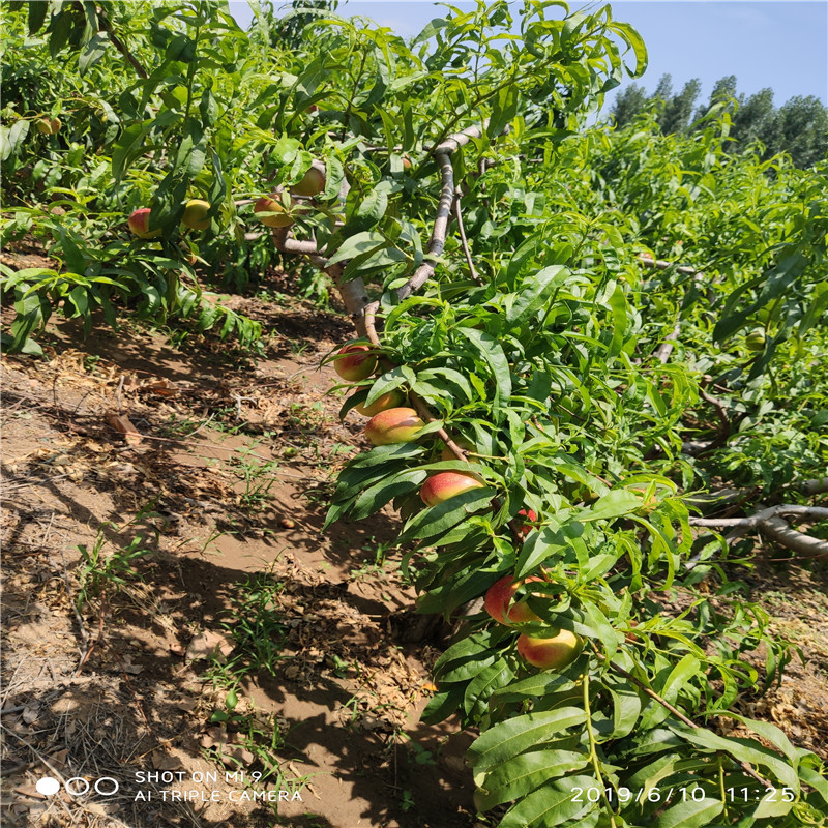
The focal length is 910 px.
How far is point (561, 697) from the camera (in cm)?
84.2
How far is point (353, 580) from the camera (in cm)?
172.6
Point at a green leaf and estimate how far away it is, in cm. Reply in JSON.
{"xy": [741, 751], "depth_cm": 76.2}
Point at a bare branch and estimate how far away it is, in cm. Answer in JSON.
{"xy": [675, 711], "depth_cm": 81.1}
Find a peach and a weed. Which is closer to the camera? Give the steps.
Peach: pixel (551, 649), depth: about 85.3 cm
Weed: pixel (252, 631), depth: about 146.4 cm
Depths: 85.3 < 146.4
Closer: peach
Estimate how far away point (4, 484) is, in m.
1.470
